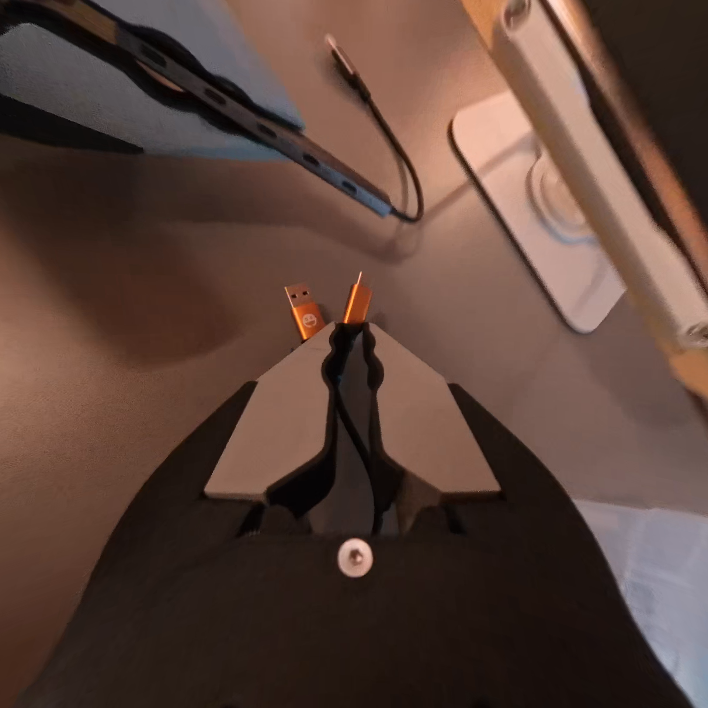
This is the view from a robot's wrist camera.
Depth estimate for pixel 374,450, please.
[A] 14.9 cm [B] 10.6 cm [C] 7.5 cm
C

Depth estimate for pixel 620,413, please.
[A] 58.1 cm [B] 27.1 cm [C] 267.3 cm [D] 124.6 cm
B

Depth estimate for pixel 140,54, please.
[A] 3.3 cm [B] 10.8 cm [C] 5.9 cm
B

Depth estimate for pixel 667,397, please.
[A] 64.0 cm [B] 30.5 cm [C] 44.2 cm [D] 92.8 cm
B

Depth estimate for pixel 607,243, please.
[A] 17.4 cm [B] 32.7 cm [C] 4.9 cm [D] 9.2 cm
A

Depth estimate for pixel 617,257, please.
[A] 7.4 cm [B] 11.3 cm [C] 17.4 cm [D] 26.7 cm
C

